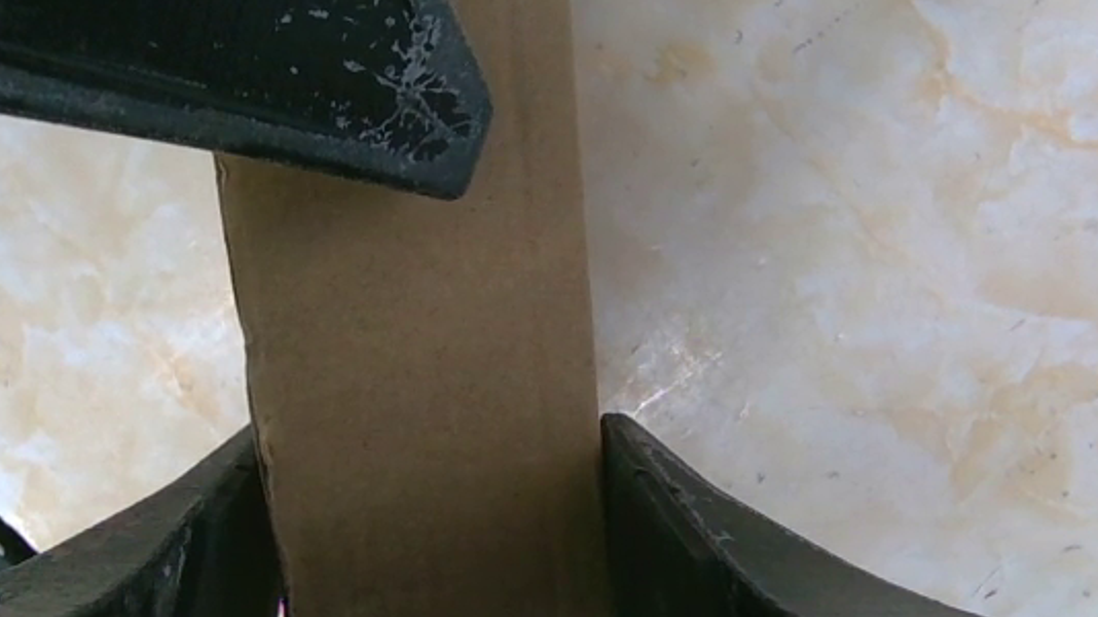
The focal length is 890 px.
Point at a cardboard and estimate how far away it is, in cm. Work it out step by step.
Position in the image: (414, 299)
Opposite edges: (242, 322), (589, 297)
Span in the image = sqrt((589 - 242)**2 + (322 - 297)**2) = 348 px
Physical span ~ 4.7 cm
Distance from the camera = focal length * physical span / span in the image = 890 * 4.7 / 348 = 12.0 cm
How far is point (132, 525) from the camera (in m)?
0.096
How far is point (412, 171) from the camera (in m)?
0.095
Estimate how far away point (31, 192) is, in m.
0.222
